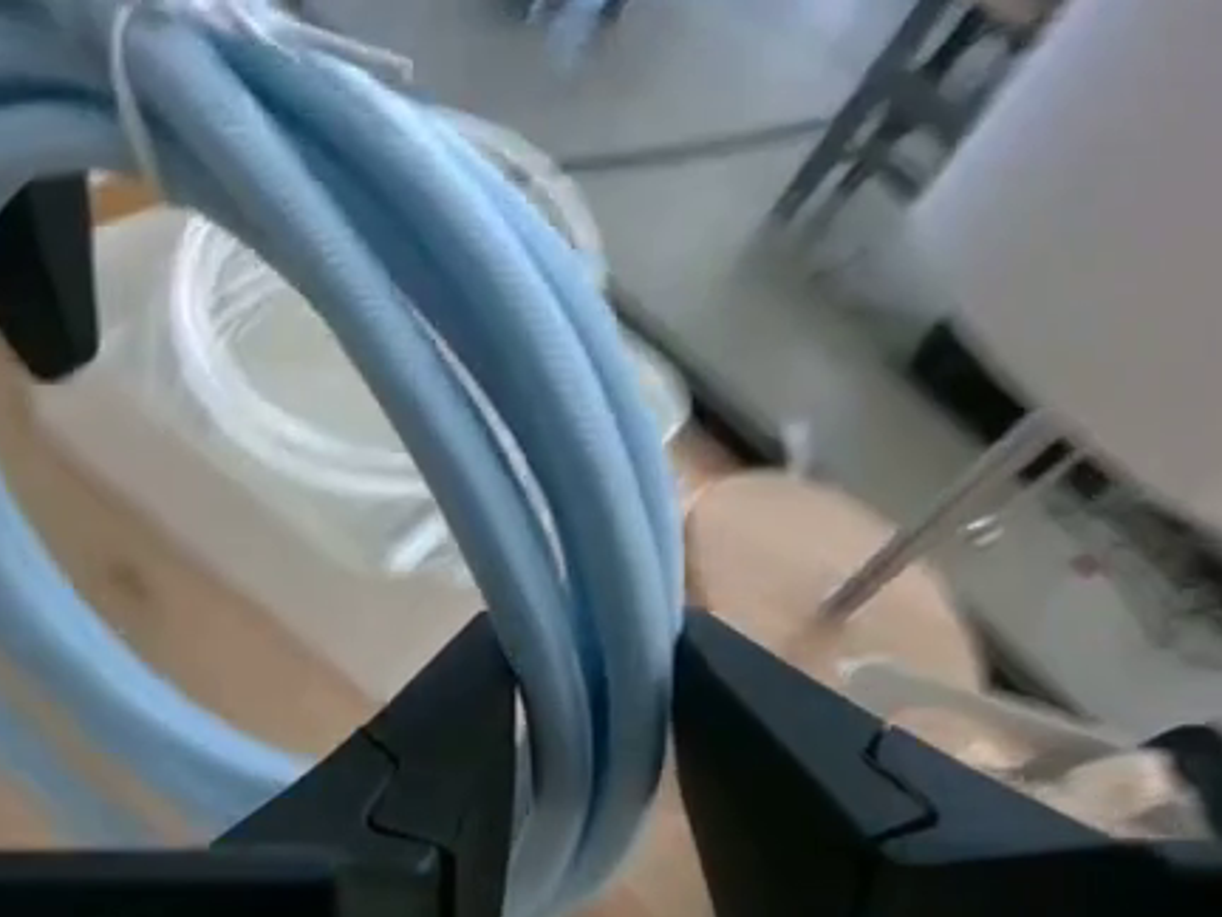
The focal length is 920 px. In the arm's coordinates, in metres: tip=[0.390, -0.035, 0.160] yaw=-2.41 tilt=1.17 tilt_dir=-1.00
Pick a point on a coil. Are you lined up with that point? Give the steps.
Coil: at (581, 641)
Spot straight below the gripper: (612, 665)
Error right in the picture ≈ -0.009 m
Error up in the picture ≈ -0.007 m, ignoring height (the point only appears above the landing spot because of the viewpoint)
Picture right, in the arm's axes = (cos(yaw), sin(yaw)) = (cos(-2.41), sin(-2.41)) = (-0.744, -0.668)
Picture up, in the arm's axes = (-sin(yaw), cos(yaw)) = (0.668, -0.744)
Move = error right × picture right + error up × picture up = -0.009 × (-0.744, -0.668) + (-0.007) × (0.668, -0.744) = (0.002, 0.011) m
Goal = tip + move = (0.390, -0.035) + (0.002, 0.011) = (0.392, -0.024) m
Distance to move = √(0.002² + 0.011²) = 0.011 m
Lined up (within 0.02 m)? 0.011 < 0.02, so yes
